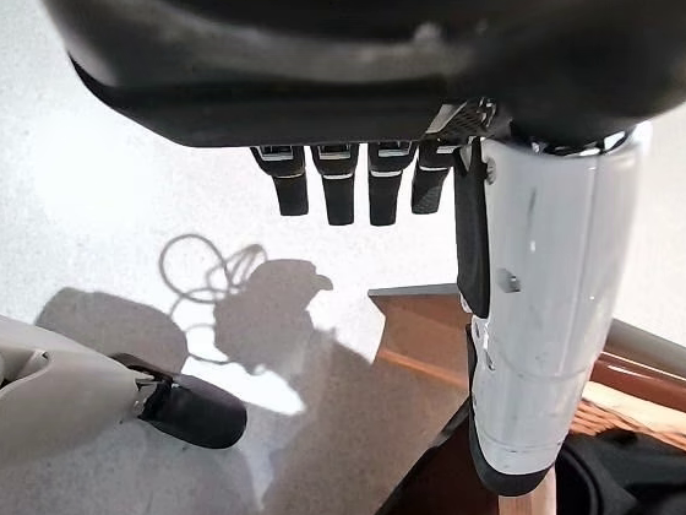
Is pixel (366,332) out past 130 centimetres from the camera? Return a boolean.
false
